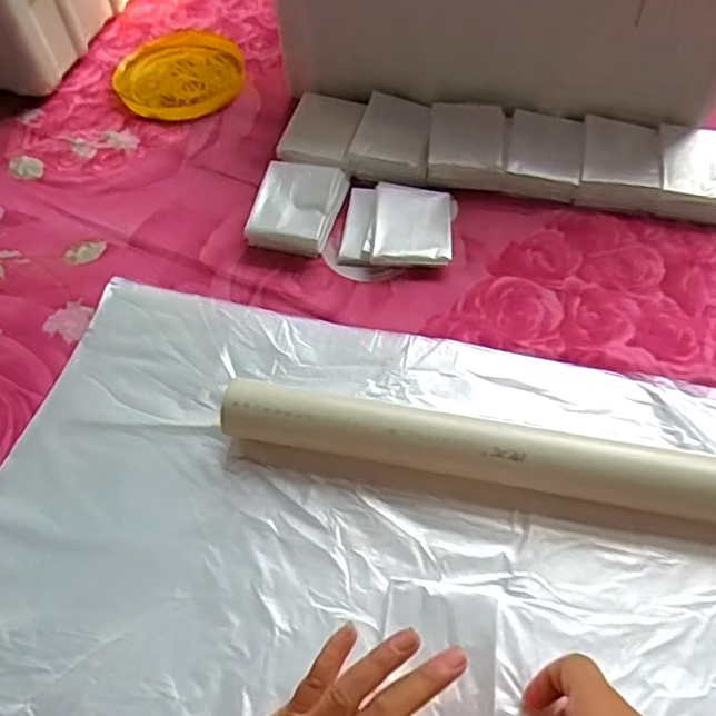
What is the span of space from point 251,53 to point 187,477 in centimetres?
48.2

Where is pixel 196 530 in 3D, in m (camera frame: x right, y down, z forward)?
(-0.103, 0.110, 0.414)

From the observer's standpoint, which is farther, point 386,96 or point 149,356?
point 386,96

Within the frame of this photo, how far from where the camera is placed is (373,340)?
0.49 metres

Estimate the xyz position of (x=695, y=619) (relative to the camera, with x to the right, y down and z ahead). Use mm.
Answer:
(189, 147, 366)

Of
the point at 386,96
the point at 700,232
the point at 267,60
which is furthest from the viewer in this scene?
the point at 267,60

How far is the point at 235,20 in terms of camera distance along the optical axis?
0.74 m

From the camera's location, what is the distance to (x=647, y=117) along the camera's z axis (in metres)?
0.57

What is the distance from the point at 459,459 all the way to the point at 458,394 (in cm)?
6.9

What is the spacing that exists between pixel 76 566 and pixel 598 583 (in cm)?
31.8

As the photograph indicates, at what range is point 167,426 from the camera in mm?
457

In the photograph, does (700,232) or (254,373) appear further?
(700,232)

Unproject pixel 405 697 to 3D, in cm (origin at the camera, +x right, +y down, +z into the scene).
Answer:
(2.2, 16.1, 30.8)

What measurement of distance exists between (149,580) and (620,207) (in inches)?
18.20

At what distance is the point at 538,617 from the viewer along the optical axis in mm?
374

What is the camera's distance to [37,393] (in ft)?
1.58

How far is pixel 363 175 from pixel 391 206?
52 millimetres

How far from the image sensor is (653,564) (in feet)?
1.26

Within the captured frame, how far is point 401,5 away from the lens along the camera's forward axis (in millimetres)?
533

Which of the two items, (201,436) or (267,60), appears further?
(267,60)

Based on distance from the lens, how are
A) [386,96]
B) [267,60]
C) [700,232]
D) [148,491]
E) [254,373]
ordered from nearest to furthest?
[148,491], [254,373], [700,232], [386,96], [267,60]

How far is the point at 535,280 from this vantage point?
0.51 meters

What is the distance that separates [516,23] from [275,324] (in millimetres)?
316
